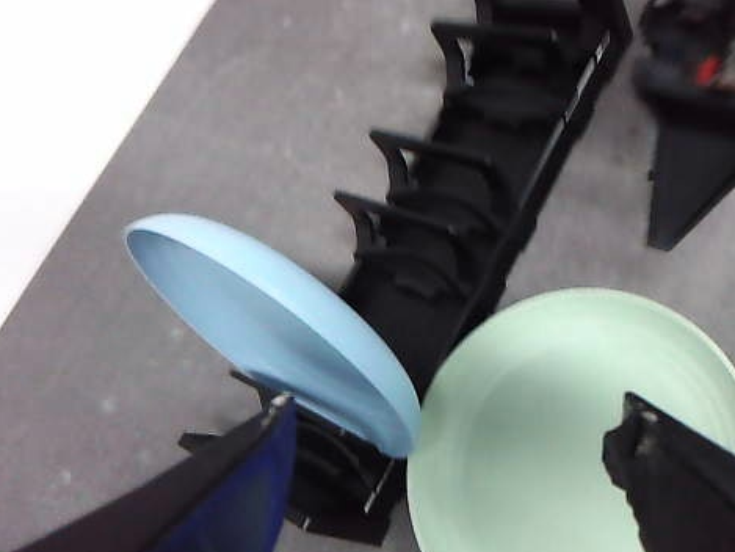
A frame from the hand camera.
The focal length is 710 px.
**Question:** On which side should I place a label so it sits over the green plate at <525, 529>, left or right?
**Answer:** right

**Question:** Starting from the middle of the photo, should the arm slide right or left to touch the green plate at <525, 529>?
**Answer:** right

